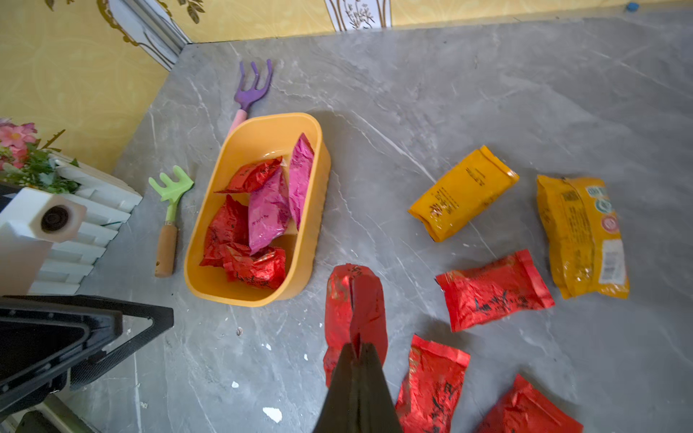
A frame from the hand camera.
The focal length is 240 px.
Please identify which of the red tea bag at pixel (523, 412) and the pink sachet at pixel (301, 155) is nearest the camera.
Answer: The red tea bag
